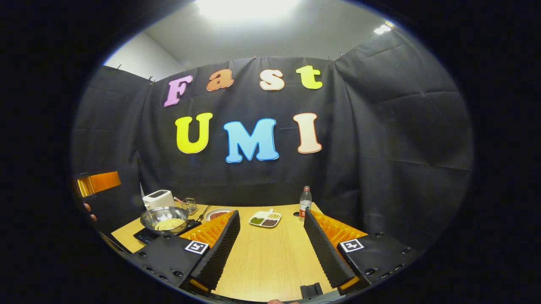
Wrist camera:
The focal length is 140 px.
The camera is separated from point (285, 226) by six hundred seventeen millimetres.
Along the camera's viewing axis, the red cap at (307, 188) is six hundred forty-two millimetres out.
The distance between the camera and point (363, 188) comes out to seven hundred eighty-three millimetres.
The distance separating point (363, 188) and the red cap at (307, 188) is roughly five hundred eight millimetres.
